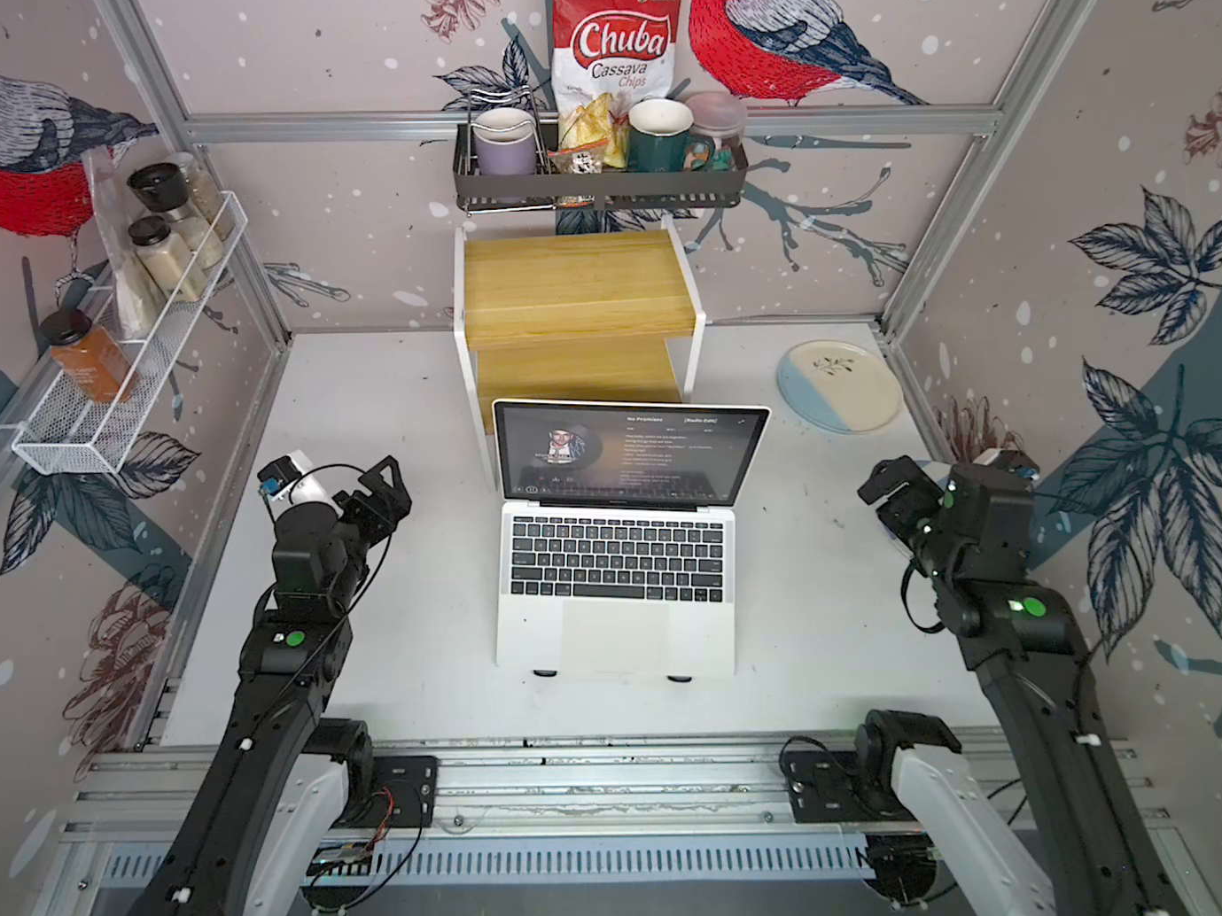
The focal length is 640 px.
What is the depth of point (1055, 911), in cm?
42.4
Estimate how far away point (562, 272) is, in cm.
83.9
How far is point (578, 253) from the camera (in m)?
0.86
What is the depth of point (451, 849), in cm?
71.5
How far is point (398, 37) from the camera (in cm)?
88.9
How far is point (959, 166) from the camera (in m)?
1.02
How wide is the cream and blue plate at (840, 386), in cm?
21.4
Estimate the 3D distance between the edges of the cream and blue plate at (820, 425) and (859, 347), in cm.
19.3
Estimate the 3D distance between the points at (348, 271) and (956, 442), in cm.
110.8
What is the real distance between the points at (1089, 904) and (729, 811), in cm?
39.7
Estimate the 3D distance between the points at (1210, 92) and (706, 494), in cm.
68.8
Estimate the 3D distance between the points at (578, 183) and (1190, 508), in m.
0.79
